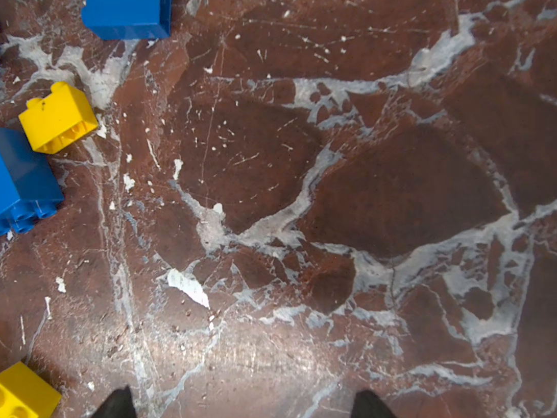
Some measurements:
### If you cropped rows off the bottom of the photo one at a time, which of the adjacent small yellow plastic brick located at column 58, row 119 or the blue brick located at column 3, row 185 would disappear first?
The blue brick

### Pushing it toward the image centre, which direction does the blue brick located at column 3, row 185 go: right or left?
Right

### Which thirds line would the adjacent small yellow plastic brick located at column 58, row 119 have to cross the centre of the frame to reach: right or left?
Right

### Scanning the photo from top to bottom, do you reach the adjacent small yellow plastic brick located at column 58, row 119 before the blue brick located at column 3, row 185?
Yes

